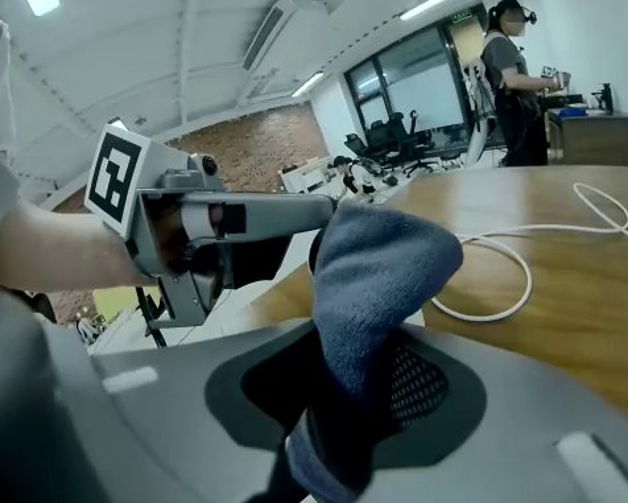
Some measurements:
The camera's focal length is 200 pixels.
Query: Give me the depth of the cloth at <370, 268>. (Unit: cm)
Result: 9.0
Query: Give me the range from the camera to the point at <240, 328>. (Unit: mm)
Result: 276
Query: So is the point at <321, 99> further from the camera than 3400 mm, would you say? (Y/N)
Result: Y
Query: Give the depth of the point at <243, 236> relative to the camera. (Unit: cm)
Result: 13.1
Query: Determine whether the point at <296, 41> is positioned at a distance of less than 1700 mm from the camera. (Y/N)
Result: N
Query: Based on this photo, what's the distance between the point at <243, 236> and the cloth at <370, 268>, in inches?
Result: 3.4
